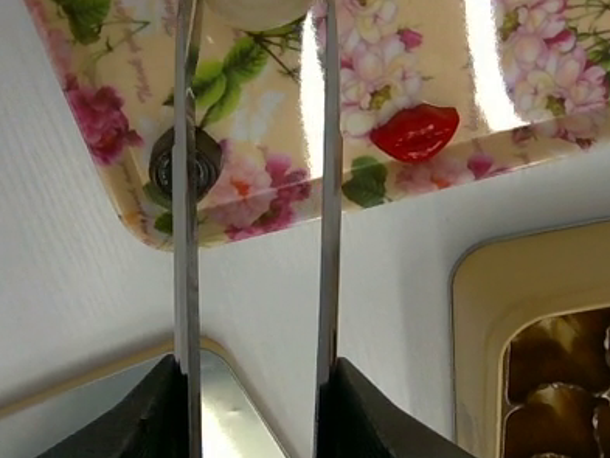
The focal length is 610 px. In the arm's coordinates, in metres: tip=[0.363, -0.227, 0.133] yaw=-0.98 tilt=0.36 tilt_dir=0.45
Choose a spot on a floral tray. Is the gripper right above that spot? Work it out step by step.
Floral tray: pixel (486, 19)
Where the gripper would land: (243, 203)
Gap right in the image: about 0.087 m
Gap up in the image: about 0.068 m
Image right, in the arm's axes = (cos(yaw), sin(yaw)) = (cos(-0.98), sin(-0.98)) = (0.557, -0.830)
Image up, in the arm's axes = (-sin(yaw), cos(yaw)) = (0.830, 0.557)
Move = gap right * image right + gap up * image up = 0.087 * (0.557, -0.830) + 0.068 * (0.830, 0.557) = (0.105, -0.034) m
New position = tip + move = (0.363, -0.227) + (0.105, -0.034) = (0.468, -0.261) m
Distance to move = sqrt(0.105^2 + (-0.034)^2) = 0.110 m
Lined up (within 0.02 m)? 0.110 >= 0.02, so no
